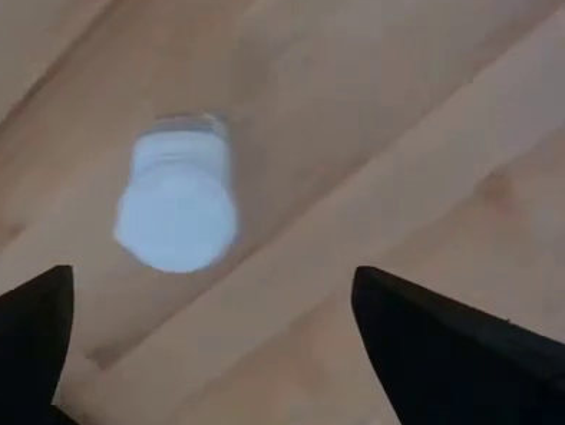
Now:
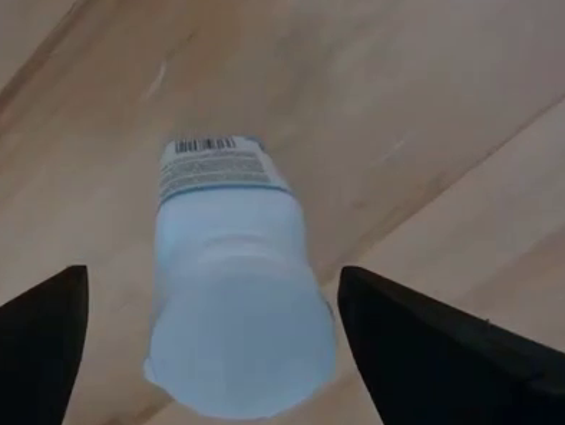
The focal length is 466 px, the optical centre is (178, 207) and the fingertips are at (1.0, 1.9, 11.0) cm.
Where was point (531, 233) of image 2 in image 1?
[431, 204]
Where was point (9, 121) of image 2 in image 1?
[37, 106]
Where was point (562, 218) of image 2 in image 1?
[455, 193]
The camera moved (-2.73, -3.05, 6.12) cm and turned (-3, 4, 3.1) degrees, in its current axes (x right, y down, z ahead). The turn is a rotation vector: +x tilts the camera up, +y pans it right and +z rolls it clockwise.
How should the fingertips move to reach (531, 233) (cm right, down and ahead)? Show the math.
Match in image 1: (431, 204)
Lens distortion: small
Without the rotation = (431, 204) rotated by (3, -4, -3.1) degrees = (390, 168)
Shift in x = 390 − 531 = -141 px
Pixels from centre = 390 − 178 = 212 px
Depth = (focal length × move right − pixels from centre × move ahead) ÷ shift = (466 × (-2.73) − 212 × 6.12) ÷ (-141) = (-1272.18 − 1297.44) ÷ (-141) = -2569.62 ÷ (-141) = 18.2 cm
Right of the camera ≈ 14.0 cm
Down from the camera ≈ 1.0 cm
Offset = (right, down, depth) − fingertips = (14.0, 1.0, 18.2) − (1.0, 1.9, 11.0) = (13.0, -0.9, 7.2) cm
Between the fingers? no
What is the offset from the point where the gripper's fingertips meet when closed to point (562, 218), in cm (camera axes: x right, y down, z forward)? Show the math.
Match in image 1: (455, 193)
Lens distortion: small
Without the rotation = (455, 193) rotated by (3, -4, -3.1) degrees = (412, 156)
Shift in x = 412 − 562 = -150 px
Pixels from centre = 412 − 178 = 234 px
Depth = (focal length × move right − pixels from centre × move ahead) ÷ shift = (466 × (-2.73) − 234 × 6.12) ÷ (-150) = (-1272.18 − 1432.08) ÷ (-150) = -2704.26 ÷ (-150) = 18.0 cm
Right of the camera ≈ 15.1 cm
Down from the camera ≈ 0.4 cm
Offset = (right, down, depth) − fingertips = (15.1, 0.4, 18.0) − (1.0, 1.9, 11.0) = (14.1, -1.5, 7.0) cm
Between the fingers? no
